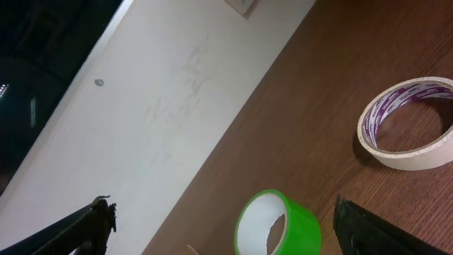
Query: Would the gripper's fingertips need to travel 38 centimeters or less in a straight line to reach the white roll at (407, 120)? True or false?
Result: true
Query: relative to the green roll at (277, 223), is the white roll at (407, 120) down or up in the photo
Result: up
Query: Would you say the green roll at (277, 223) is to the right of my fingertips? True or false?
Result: true
